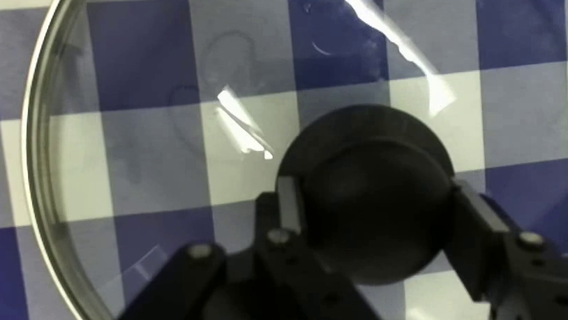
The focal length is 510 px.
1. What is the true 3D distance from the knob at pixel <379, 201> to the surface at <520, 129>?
approx 0.113 meters
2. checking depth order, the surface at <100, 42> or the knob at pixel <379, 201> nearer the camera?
That's the knob at pixel <379, 201>.
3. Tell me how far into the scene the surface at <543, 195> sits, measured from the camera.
That's 0.236 meters.
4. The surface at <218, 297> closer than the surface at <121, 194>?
Yep
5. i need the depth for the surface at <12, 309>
The surface at <12, 309> sits about 0.219 meters away.
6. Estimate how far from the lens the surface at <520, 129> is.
0.231 meters or so.
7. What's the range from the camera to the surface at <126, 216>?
Approximately 0.218 meters.
